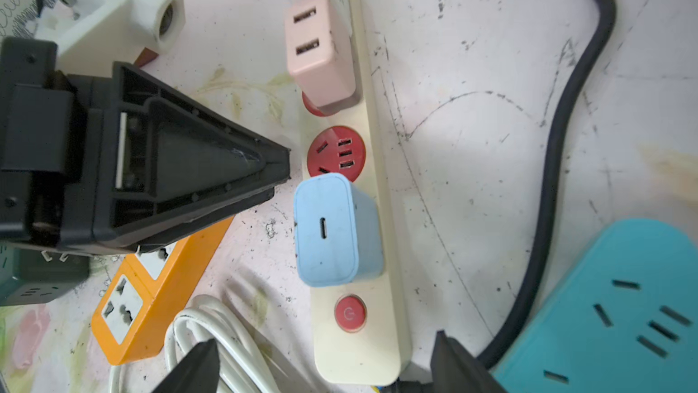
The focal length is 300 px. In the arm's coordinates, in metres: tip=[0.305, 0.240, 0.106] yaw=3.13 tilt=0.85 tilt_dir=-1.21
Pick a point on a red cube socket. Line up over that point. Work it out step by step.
Red cube socket: pixel (336, 151)
Going straight down, the gripper lands at: (372, 332)
Error right in the picture ≈ -0.016 m
Error up in the picture ≈ 0.091 m
Picture right, in the arm's axes = (cos(yaw), sin(yaw)) = (cos(3.13), sin(3.13)) = (-1.000, 0.012)
Picture up, in the arm's axes = (-sin(yaw), cos(yaw)) = (-0.012, -1.000)
Move = error right · picture right + error up · picture up = -0.016 · (-1.000, 0.012) + 0.091 · (-0.012, -1.000) = (0.015, -0.091) m
Goal = tip + move = (0.305, 0.240) + (0.015, -0.091) = (0.320, 0.149) m
Length of the move = √(0.015² + (-0.091)²) = 0.092 m
Lined up before moving (within 0.02 m)? 0.092 ≥ 0.02, so no
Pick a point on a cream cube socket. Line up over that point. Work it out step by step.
Cream cube socket: pixel (318, 36)
Going straight down, the gripper lands at: (372, 332)
Error right in the picture ≈ -0.007 m
Error up in the picture ≈ 0.127 m
Picture right, in the arm's axes = (cos(yaw), sin(yaw)) = (cos(3.13), sin(3.13)) = (-1.000, 0.012)
Picture up, in the arm's axes = (-sin(yaw), cos(yaw)) = (-0.012, -1.000)
Move = error right · picture right + error up · picture up = -0.007 · (-1.000, 0.012) + 0.127 · (-0.012, -1.000) = (0.005, -0.127) m
Goal = tip + move = (0.305, 0.240) + (0.005, -0.127) = (0.310, 0.113) m
Length of the move = √(0.005² + (-0.127)²) = 0.127 m
Lined up before moving (within 0.02 m)? 0.127 ≥ 0.02, so no
